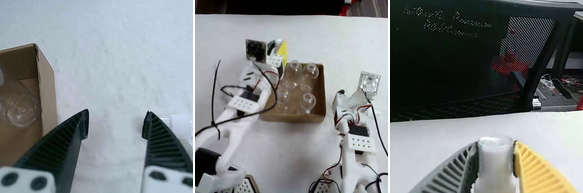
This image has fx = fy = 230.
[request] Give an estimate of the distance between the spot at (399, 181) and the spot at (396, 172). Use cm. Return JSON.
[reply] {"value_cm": 1.5}
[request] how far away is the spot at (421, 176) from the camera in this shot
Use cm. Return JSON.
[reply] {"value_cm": 30.7}
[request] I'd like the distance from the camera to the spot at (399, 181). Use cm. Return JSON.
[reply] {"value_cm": 29.9}
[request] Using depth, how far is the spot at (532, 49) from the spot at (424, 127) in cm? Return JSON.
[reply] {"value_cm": 29.4}
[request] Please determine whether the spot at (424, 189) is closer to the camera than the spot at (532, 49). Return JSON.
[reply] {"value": true}
